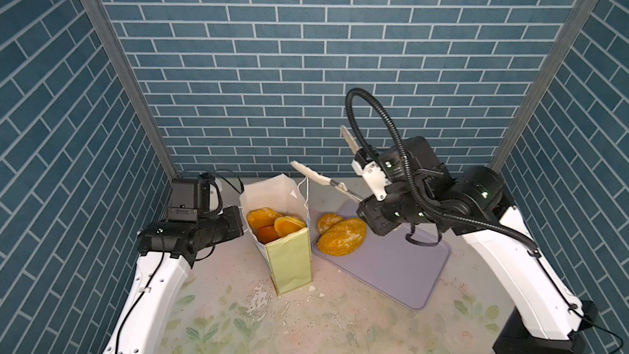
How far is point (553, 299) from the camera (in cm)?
41.9
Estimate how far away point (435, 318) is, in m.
0.904
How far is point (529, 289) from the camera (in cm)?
41.8
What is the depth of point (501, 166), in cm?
121.5
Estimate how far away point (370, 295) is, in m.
0.947
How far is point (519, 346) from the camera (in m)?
0.456
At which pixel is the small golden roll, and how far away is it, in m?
(325, 222), 1.044 m
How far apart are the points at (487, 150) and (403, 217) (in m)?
0.845
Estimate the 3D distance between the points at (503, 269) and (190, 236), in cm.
45.3
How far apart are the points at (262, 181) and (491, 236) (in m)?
0.596
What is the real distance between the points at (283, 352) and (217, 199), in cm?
45.2
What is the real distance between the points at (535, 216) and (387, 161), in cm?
80.6
